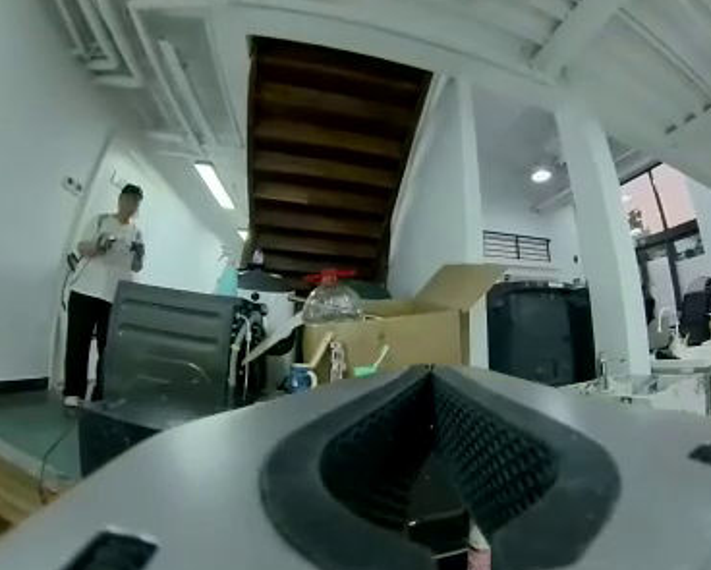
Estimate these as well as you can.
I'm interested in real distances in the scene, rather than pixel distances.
distance from pixel (321, 227) to pixel (545, 300) is roughly 6.5 feet
Of the two, pixel (248, 317) and pixel (369, 113), the one nearest the camera is pixel (248, 317).
Looking through the camera, pixel (681, 91) is about 3.7 feet away.
The estimated depth of pixel (284, 199) from the camera is 8.0 feet.
In this photo, of pixel (321, 227) and pixel (545, 300), the one closer to the camera is pixel (545, 300).
